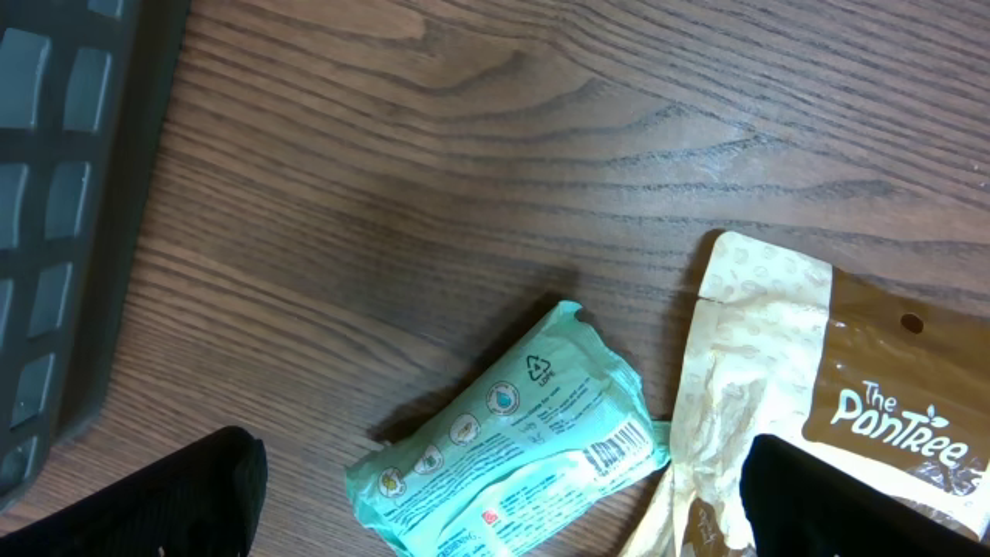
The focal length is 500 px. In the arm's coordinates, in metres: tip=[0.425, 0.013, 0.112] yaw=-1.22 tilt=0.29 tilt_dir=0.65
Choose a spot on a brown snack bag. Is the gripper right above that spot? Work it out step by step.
Brown snack bag: at (837, 365)
Spot straight below the gripper: (520, 309)
Gap right in the picture ≈ 0.112 m
Gap up in the picture ≈ -0.009 m
Picture right, in the arm's axes = (cos(yaw), sin(yaw)) = (cos(-1.22), sin(-1.22)) = (0.344, -0.939)
Picture up, in the arm's axes = (-sin(yaw), cos(yaw)) = (0.939, 0.344)
Move = gap right × picture right + gap up × picture up = 0.112 × (0.344, -0.939) + (-0.009) × (0.939, 0.344) = (0.030, -0.108) m
New position = tip + move = (0.425, 0.013) + (0.030, -0.108) = (0.455, -0.095) m
Length of the move = √(0.030² + (-0.108)²) = 0.112 m
Lined up (within 0.02 m)? 0.112 ≥ 0.02, so no
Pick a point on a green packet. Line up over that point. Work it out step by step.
Green packet: at (545, 438)
Spot straight below the gripper: (520, 309)
Gap right in the picture ≈ 0.012 m
Gap up in the picture ≈ -0.045 m
Picture right, in the arm's axes = (cos(yaw), sin(yaw)) = (cos(-1.22), sin(-1.22)) = (0.344, -0.939)
Picture up, in the arm's axes = (-sin(yaw), cos(yaw)) = (0.939, 0.344)
Move = gap right × picture right + gap up × picture up = 0.012 × (0.344, -0.939) + (-0.045) × (0.939, 0.344) = (-0.038, -0.027) m
New position = tip + move = (0.425, 0.013) + (-0.038, -0.027) = (0.387, -0.014) m
Length of the move = √((-0.038)² + (-0.027)²) = 0.047 m
Already lined up (within 0.02 m)? 0.047 ≥ 0.02, so no
